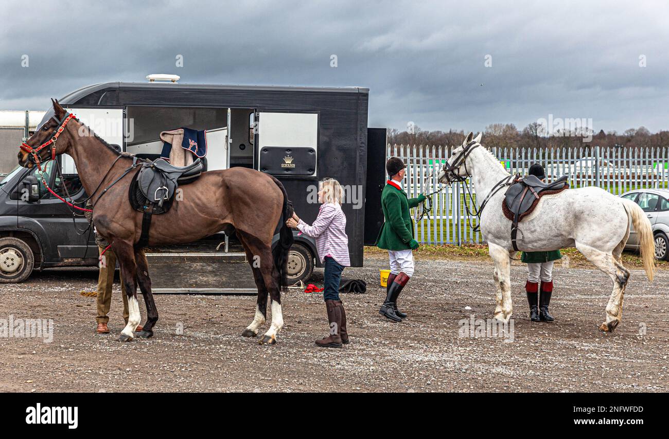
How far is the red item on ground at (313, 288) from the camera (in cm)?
1026.2
